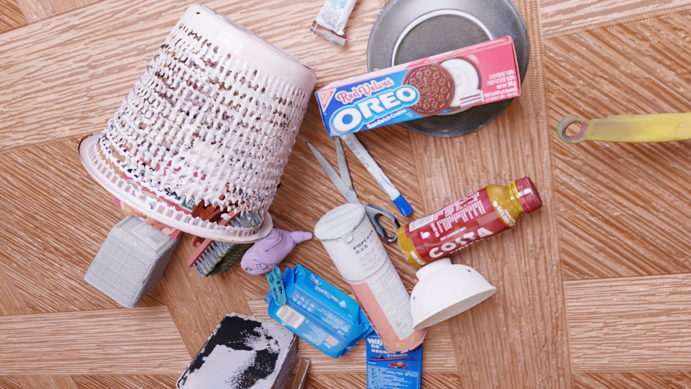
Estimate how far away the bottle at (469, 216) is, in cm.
60.7
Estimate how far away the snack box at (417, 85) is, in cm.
52.6
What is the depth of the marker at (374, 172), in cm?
62.9
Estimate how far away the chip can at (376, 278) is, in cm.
66.2
